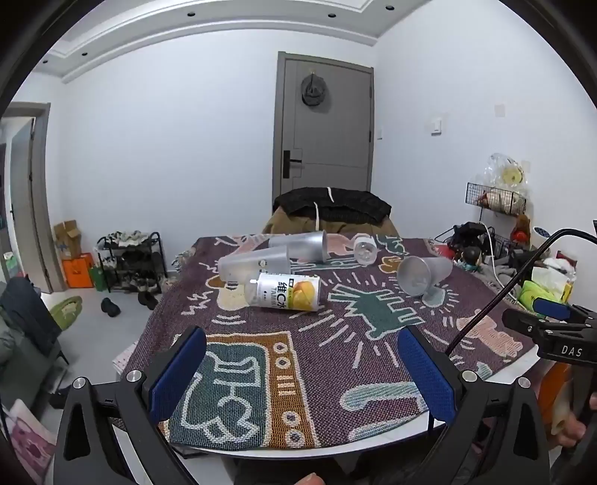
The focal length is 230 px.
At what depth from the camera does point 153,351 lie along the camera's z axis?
258 mm

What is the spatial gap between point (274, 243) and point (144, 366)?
0.46 metres

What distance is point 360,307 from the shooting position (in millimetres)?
422

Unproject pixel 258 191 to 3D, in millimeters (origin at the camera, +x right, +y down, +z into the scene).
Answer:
(-352, -555, 1821)

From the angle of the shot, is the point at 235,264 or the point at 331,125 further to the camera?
the point at 331,125

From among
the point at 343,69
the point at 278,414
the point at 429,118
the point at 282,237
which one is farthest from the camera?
the point at 343,69

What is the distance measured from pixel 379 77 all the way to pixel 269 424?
2.32 meters

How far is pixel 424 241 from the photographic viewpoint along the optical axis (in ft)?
2.50

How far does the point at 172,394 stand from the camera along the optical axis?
66mm

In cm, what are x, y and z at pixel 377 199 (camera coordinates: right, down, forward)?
(32.8, -25.5, 92.0)

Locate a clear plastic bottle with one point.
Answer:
(365, 249)

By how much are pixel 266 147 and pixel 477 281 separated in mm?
1717

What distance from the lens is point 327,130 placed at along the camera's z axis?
1.72 meters

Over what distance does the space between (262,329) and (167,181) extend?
5.961 feet

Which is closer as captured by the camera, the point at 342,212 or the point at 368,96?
the point at 342,212

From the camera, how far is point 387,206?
0.89m

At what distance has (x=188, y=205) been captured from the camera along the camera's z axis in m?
1.74

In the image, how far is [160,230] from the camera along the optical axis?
5.756 feet
